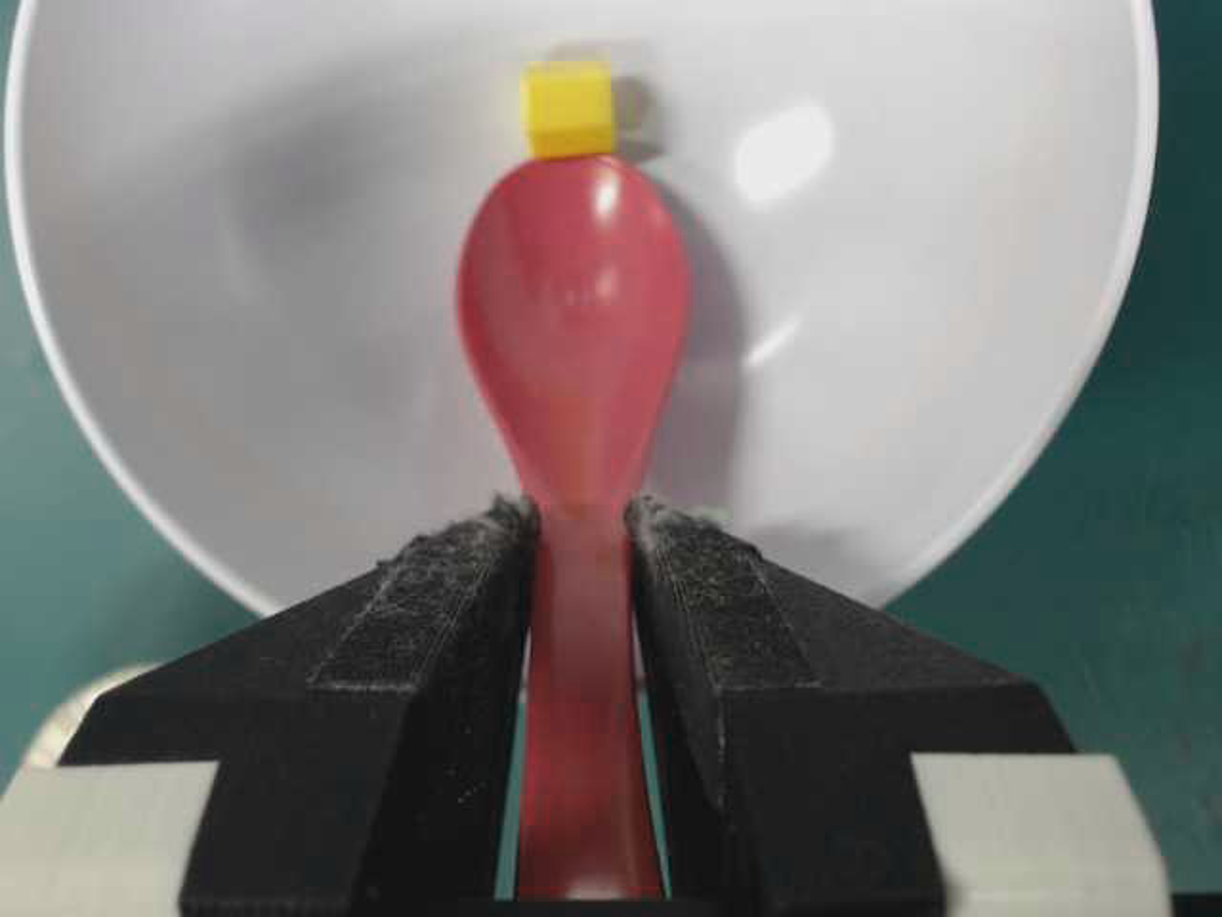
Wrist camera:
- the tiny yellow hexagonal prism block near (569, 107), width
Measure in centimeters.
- approximately 1.6 centimeters
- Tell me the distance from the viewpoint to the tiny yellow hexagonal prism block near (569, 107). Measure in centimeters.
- approximately 21.0 centimeters
